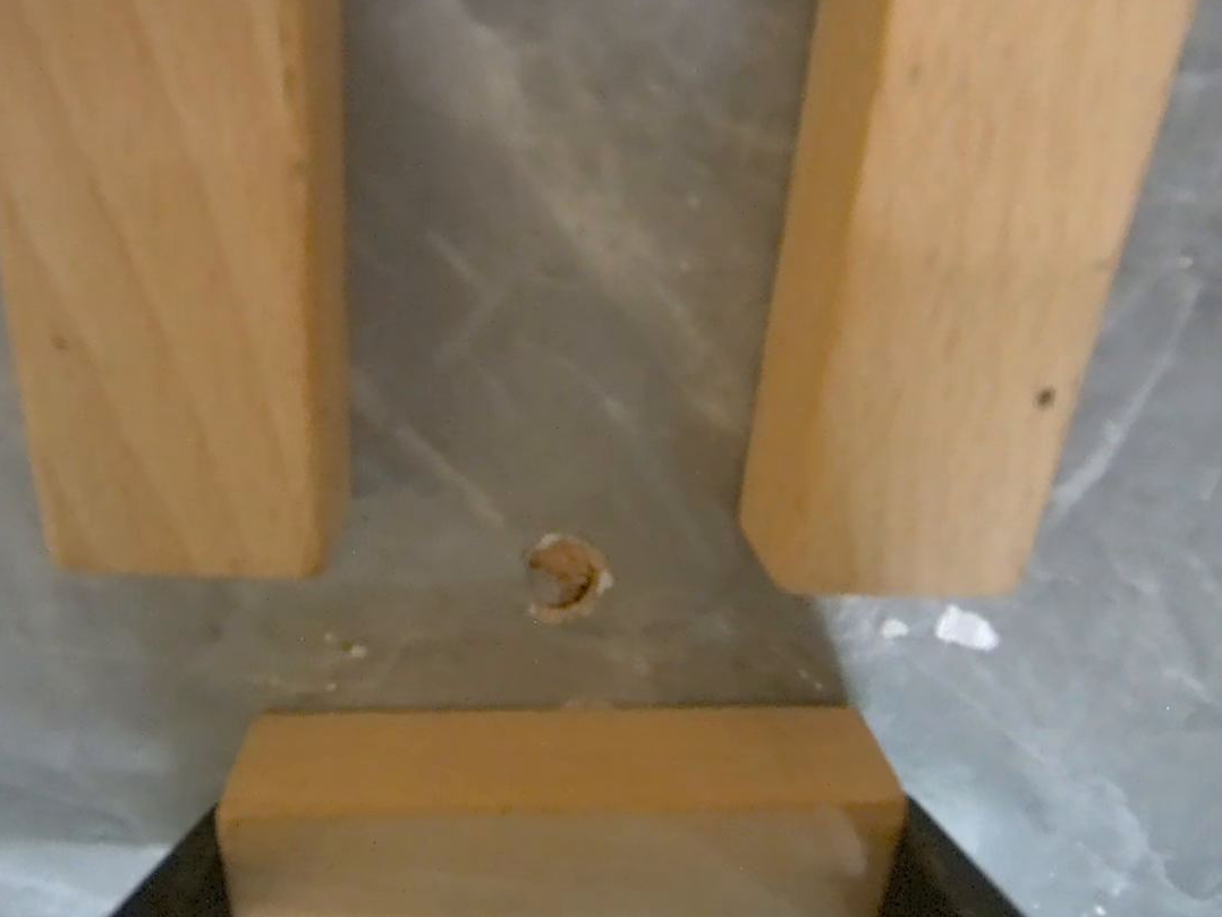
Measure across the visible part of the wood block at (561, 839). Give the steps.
Real size ≈ 7.3 cm
Endpoints: (222, 850), (900, 830)
Size in the image = √((900 - 222)² + (850 - 830)²) = 678 px
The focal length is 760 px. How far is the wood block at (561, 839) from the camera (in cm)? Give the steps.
Depth = focal length × real size / size in the image = 760 × 7.3 / 678 = 8.2 cm
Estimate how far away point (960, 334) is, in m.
0.067
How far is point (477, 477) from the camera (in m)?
0.085
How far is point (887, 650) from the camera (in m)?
0.097
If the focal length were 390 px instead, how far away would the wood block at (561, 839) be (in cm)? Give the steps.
Depth = focal length × real size / size in the image = 390 × 7.3 / 678 = 4.2 cm
